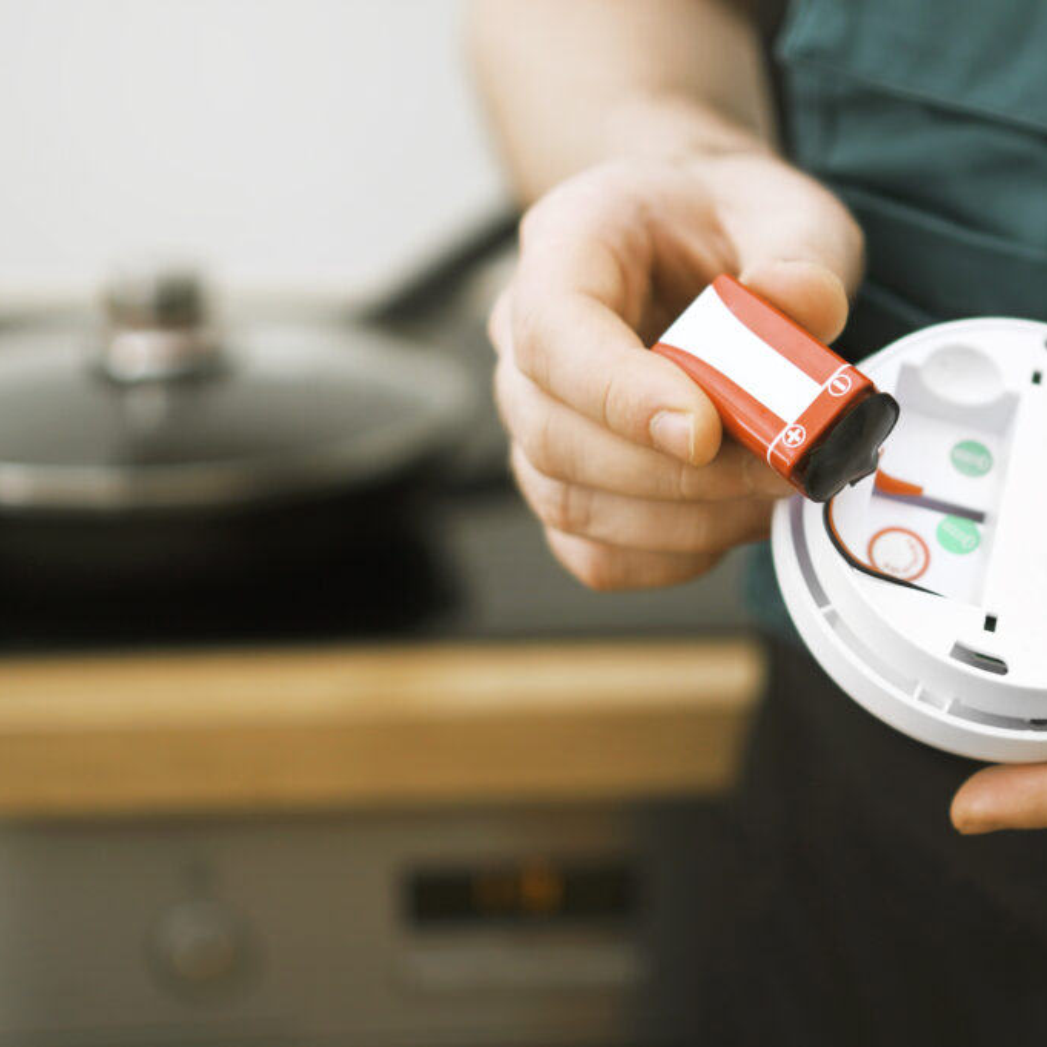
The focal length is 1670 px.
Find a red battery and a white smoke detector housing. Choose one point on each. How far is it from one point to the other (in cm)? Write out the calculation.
Red battery: pixel (780, 389), depth ≈ 32.0 cm
White smoke detector housing: pixel (1009, 545), depth ≈ 35.1 cm
Difference across the image ≈ 5.8 cm
Depth difference = 35.1 - 32.0 = 3.1 cm
Distance = √(difference across the image² + depth difference²) = √(5.8² + 3.1²) = 6.6 cm
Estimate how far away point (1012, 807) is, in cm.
33.8
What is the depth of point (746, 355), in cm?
32.6
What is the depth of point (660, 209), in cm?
38.4
